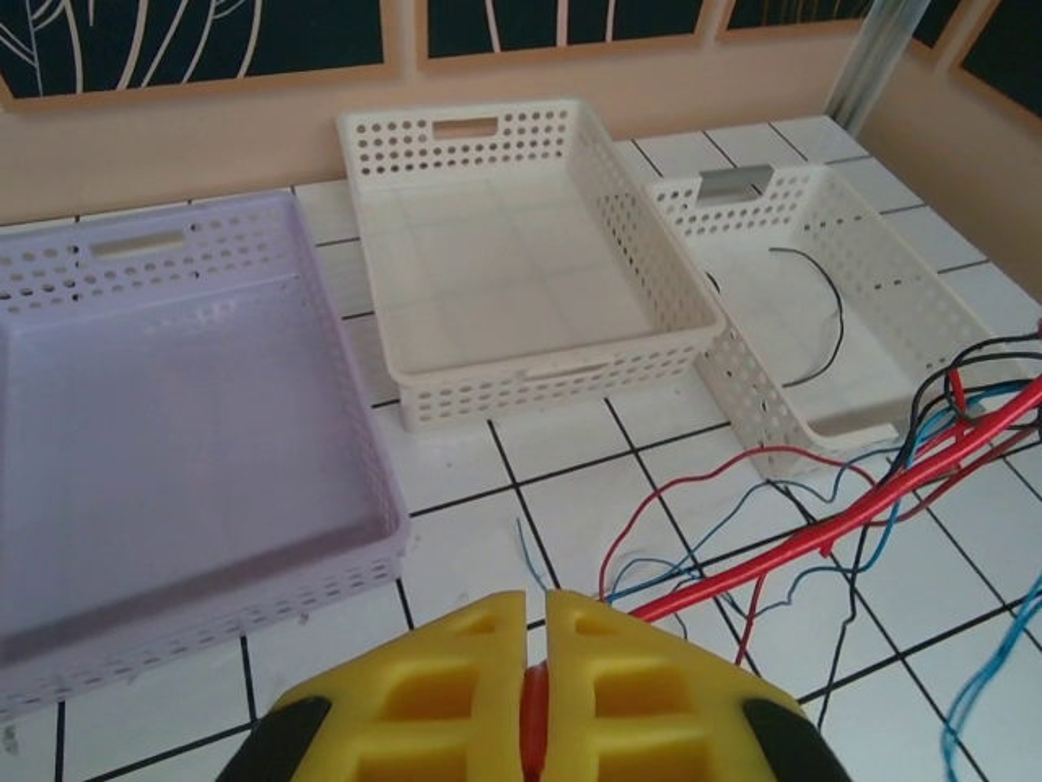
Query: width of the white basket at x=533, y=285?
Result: 262mm
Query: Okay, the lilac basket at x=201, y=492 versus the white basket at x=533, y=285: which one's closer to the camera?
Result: The lilac basket is closer.
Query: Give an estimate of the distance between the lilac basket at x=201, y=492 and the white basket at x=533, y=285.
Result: They're about 329mm apart.
